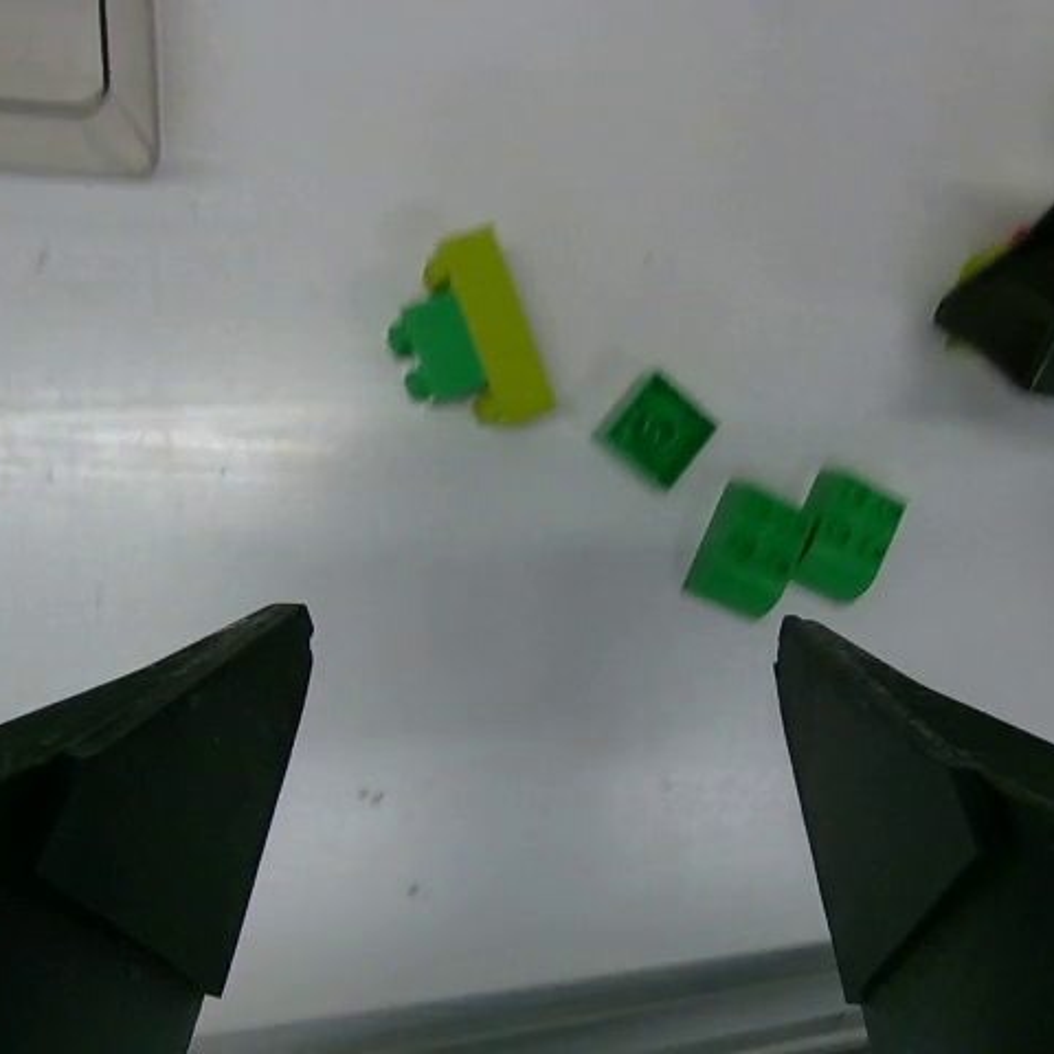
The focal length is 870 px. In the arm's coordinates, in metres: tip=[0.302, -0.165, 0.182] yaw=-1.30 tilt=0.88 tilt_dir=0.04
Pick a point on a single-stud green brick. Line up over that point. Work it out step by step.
Single-stud green brick: at (653, 429)
Where the gripper would land: (432, 566)
Gap right in the image ≈ 0.076 m
Gap up in the image ≈ 0.049 m
Image right, in the arm's axes = (cos(yaw), sin(yaw)) = (cos(-1.30), sin(-1.30)) = (0.267, -0.964)
Image up, in the arm's axes = (-sin(yaw), cos(yaw)) = (0.964, 0.267)
Move = gap right * image right + gap up * image up = 0.076 * (0.267, -0.964) + 0.049 * (0.964, 0.267) = (0.068, -0.060) m
Target = tip + move = (0.302, -0.165) + (0.068, -0.060) = (0.370, -0.225) m
Length of the move = sqrt(0.068^2 + (-0.060)^2) = 0.091 m
Lined up before moving (within 0.02 m)? 0.091 >= 0.02, so no
